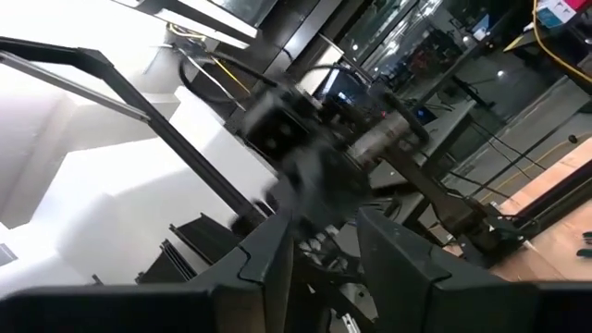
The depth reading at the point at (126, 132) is 3.22 m.
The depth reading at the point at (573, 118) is 2.61 m.
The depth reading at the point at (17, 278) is 2.34 m.
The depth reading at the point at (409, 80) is 4.16 m.
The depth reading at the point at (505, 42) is 3.54 m.
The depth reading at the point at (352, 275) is 0.74 m.
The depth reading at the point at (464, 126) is 1.24 m.
